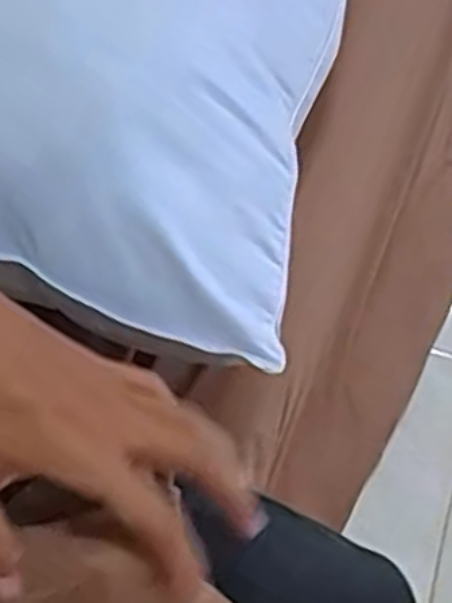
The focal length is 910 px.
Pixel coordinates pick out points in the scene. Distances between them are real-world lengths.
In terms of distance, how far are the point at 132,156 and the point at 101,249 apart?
0.06 m

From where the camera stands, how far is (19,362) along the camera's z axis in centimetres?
40.9

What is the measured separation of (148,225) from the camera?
0.57 metres

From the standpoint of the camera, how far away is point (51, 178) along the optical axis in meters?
0.58

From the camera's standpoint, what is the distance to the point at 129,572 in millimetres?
439

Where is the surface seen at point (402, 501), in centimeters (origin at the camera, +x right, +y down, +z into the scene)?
(22.3, 25.7, 118.7)

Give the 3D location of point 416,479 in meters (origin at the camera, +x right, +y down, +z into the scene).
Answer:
(0.242, 0.231, 1.200)

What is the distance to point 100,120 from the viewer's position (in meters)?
0.58

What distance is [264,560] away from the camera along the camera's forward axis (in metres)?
0.56

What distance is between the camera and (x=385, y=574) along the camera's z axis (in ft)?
1.96

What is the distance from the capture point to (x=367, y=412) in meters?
1.17

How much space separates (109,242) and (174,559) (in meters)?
0.22

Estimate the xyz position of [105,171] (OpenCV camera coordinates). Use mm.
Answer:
(-76, -82, 570)

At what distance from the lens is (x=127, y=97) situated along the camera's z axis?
583mm
